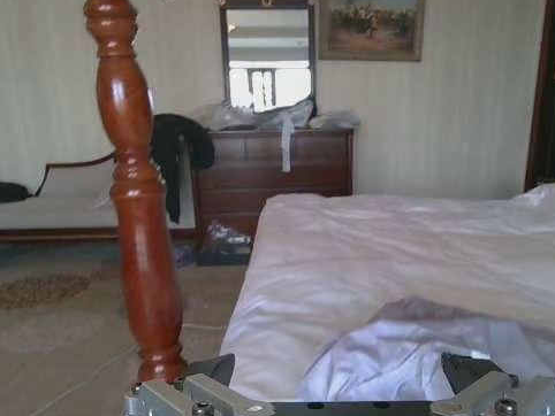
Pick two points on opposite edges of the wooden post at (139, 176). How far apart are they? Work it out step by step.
True span ≈ 6.6 cm
Endpoints: (114, 181), (157, 174)
Apparent span = √((157 - 114)² + (181 - 174)²) = 44 px
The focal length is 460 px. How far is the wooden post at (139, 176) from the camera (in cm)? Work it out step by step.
Depth = focal length · true span / apparent span = 460 · 6.6 / 44 = 69.0 cm
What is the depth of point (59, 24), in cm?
335.7
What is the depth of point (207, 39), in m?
3.424
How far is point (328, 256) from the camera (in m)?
1.034
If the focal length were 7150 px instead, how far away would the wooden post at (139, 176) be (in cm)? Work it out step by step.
Depth = focal length · true span / apparent span = 7150 · 6.6 / 44 = 1072.5 cm
